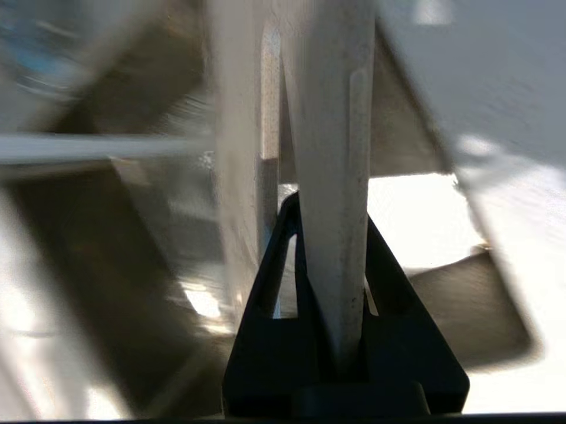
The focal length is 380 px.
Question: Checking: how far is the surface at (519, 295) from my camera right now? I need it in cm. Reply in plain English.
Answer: 27.4 centimeters.

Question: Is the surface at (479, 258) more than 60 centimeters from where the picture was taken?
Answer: no

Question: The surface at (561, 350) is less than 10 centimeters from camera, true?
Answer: no

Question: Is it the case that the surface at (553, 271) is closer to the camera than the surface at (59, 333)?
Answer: yes

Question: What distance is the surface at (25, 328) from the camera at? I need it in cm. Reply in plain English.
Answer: I'd estimate 54.5 centimeters.

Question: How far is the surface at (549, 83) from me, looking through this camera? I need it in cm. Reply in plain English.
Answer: The camera is 23.6 centimeters from the surface at (549, 83).

